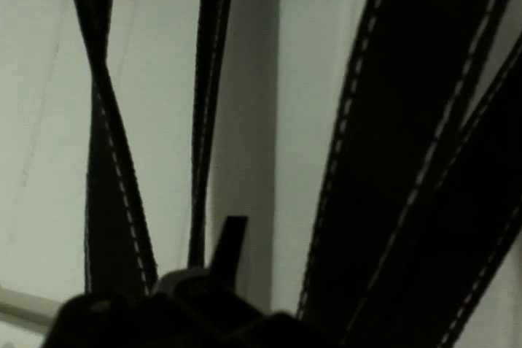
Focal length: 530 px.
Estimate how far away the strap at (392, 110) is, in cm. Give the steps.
Real span ≈ 3.0 cm
Edge pixels: (342, 94), (456, 132)
Span in pixels = √((456 - 342)² + (132 - 94)²) = 120 px
Depth = focal length · real span / span in pixels = 530 · 3.0 / 120 = 13.2 cm
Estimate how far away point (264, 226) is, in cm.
26.0
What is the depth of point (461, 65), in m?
0.130
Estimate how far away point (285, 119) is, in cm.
26.8
